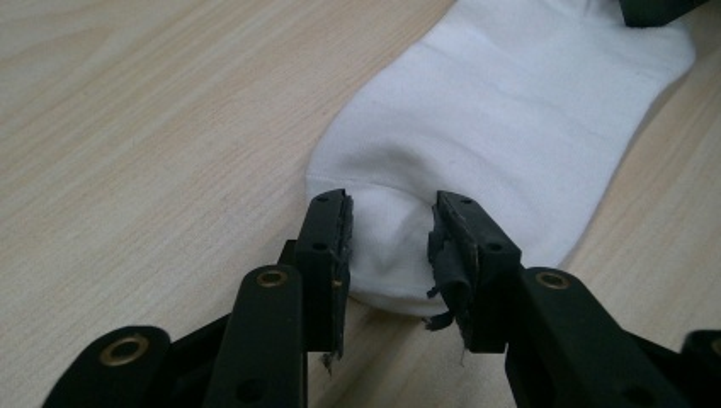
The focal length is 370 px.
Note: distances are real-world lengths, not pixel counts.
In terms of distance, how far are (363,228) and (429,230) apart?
0.018m

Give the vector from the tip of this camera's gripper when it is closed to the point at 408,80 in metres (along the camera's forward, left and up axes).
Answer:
(0.014, -0.007, 0.050)

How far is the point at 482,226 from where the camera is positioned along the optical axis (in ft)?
0.264

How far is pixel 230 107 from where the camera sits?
13.3 centimetres

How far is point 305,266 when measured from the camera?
0.235 ft

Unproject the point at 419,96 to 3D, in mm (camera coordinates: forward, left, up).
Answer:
(124, -20, 36)

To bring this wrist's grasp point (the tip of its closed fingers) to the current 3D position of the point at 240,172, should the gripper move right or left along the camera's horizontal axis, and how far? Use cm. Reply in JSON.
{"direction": "left", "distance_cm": 5.0}

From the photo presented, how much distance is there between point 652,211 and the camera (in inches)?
5.05

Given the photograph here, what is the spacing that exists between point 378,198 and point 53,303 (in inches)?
3.80

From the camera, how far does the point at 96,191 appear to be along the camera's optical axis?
117 millimetres

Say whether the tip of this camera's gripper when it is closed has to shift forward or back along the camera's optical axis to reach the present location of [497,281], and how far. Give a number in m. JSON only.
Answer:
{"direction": "back", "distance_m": 0.041}

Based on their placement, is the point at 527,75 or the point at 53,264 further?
the point at 527,75

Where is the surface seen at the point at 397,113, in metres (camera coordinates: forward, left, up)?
(0.118, -0.012, 0.029)

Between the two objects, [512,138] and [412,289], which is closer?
[412,289]

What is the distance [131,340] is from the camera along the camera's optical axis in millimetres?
58

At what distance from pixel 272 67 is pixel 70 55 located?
7.5cm

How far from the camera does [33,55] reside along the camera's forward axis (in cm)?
13.6

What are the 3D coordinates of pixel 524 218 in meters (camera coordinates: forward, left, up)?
(0.104, -0.046, -0.004)

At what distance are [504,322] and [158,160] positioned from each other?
114 millimetres

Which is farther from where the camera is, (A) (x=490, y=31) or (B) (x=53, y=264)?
(A) (x=490, y=31)

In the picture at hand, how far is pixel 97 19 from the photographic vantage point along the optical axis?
0.144m

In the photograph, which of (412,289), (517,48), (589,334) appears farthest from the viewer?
(517,48)

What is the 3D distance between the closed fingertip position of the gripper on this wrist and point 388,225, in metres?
0.015

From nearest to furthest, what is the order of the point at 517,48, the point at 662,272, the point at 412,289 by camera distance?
the point at 412,289
the point at 662,272
the point at 517,48

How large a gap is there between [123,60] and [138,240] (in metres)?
0.073

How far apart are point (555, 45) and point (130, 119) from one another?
163 mm

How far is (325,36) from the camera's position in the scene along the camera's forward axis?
0.149 m
